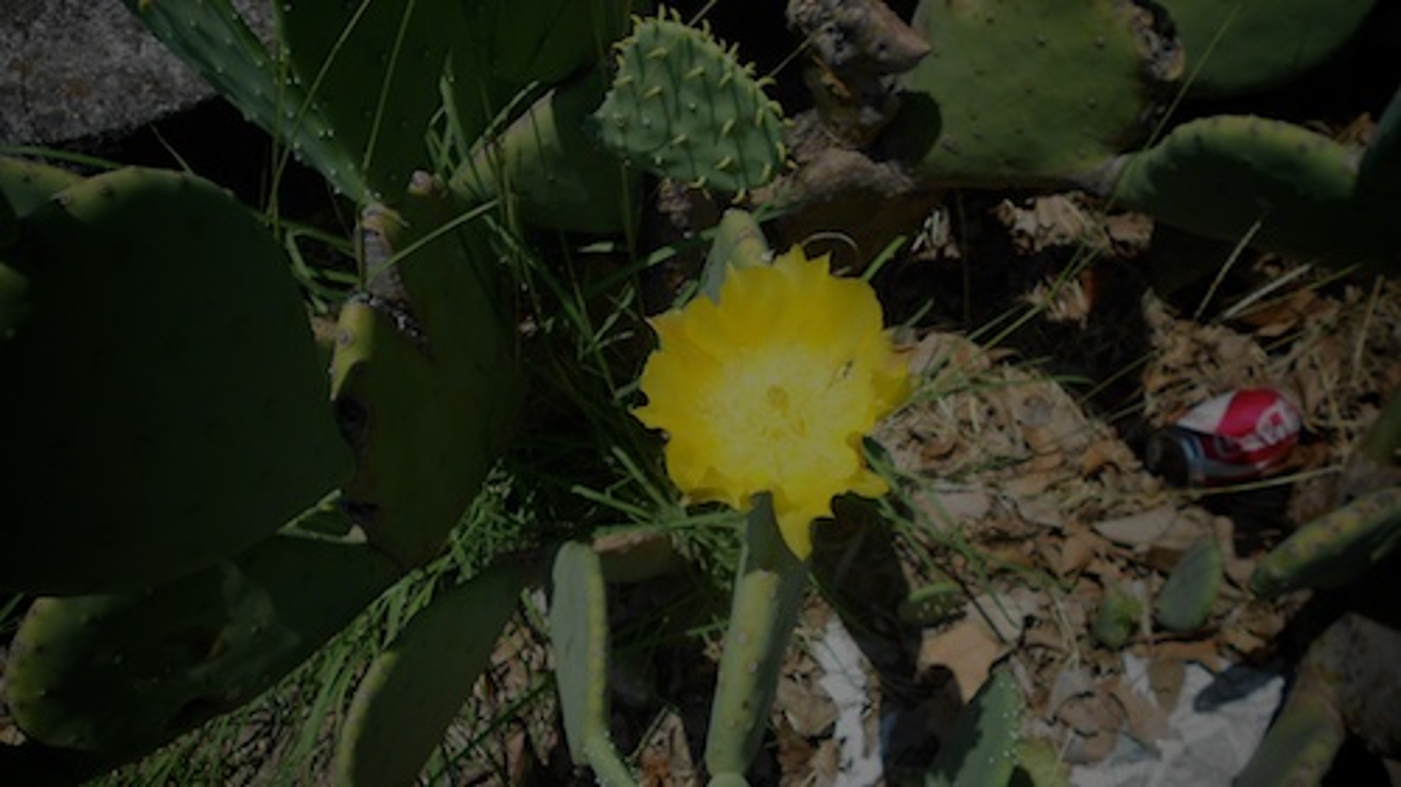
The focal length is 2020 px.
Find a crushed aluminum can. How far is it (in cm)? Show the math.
Location: (1225, 441)
Opposite edges: (1147, 466), (1301, 415)
Apparent size = √((1301 − 1147)² + (466 − 415)²) = 162 px
Real size ≈ 9.5 cm
Distance = focal length × real size ÷ apparent size = 2020 × 9.5 ÷ 162 = 118.5 cm
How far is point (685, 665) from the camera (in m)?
1.17
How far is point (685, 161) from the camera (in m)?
1.02
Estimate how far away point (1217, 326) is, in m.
1.26
